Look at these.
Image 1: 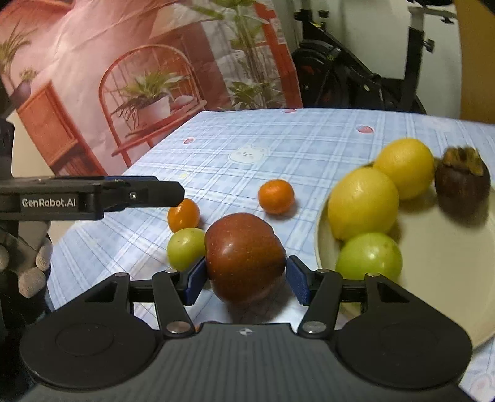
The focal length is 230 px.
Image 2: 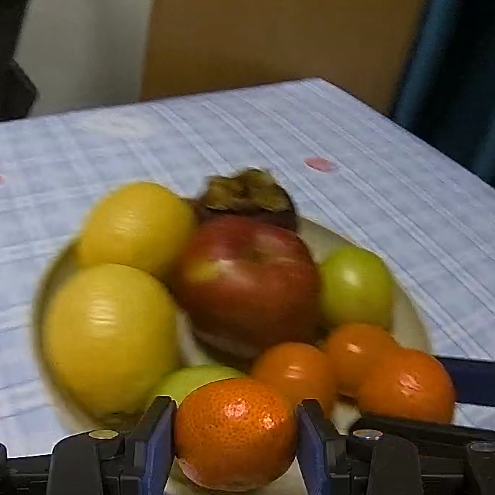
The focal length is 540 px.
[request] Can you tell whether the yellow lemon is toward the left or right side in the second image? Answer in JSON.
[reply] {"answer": "left"}
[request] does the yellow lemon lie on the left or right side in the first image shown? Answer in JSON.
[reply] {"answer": "right"}
